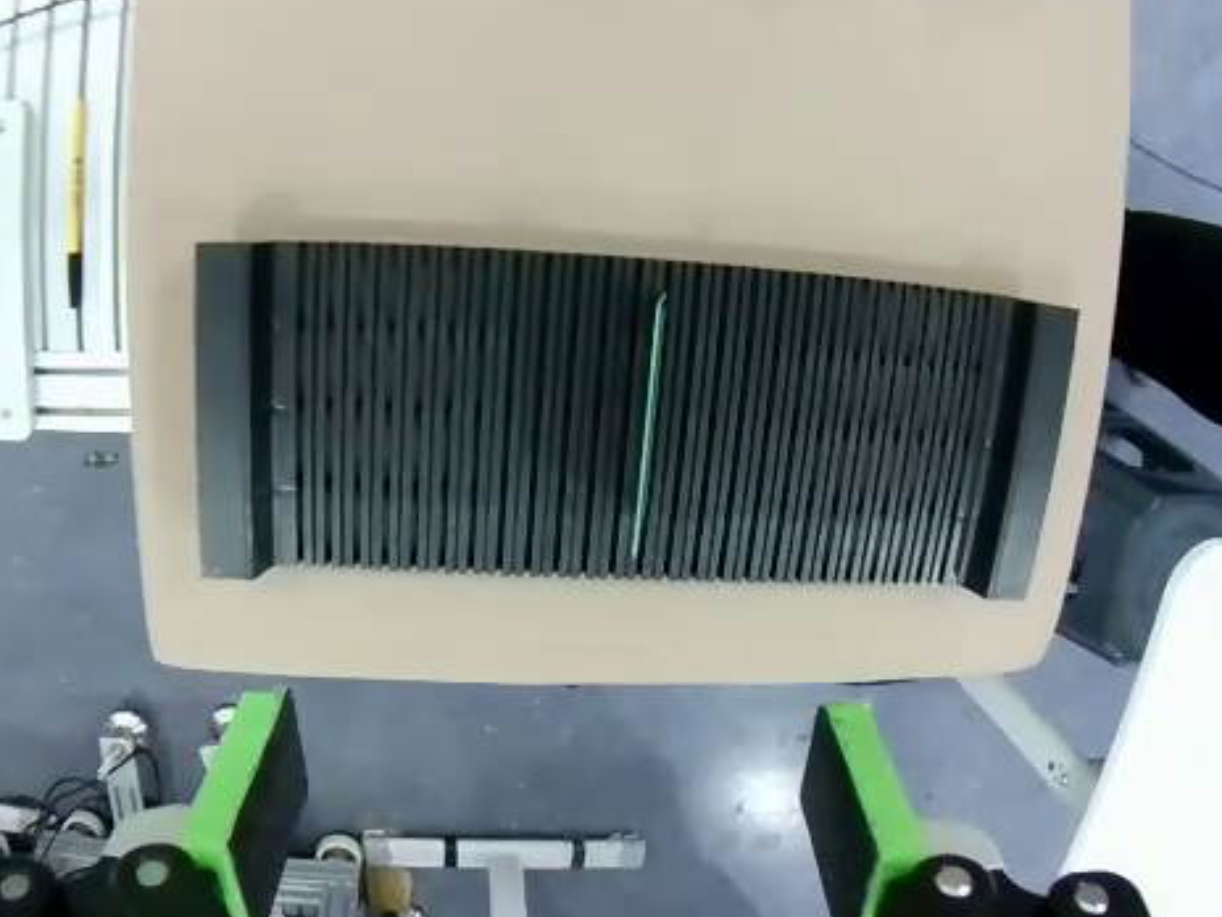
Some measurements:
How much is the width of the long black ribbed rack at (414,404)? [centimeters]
17.6
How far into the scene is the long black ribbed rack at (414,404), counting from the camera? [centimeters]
49.6
